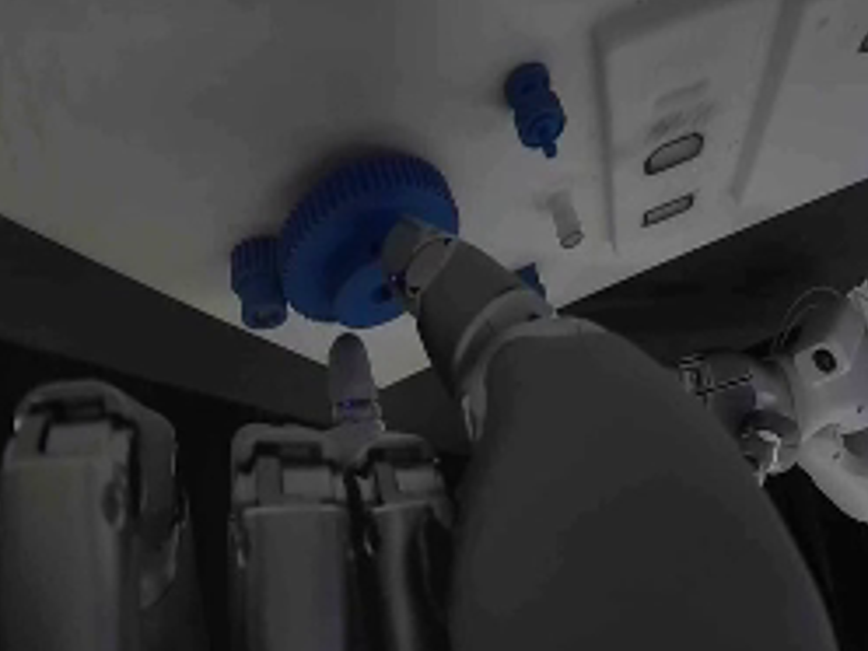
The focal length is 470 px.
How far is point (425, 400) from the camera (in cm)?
39.2
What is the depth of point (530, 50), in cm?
11.4
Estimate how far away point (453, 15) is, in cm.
9.9
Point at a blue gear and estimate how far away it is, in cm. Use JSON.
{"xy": [330, 243], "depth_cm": 13.4}
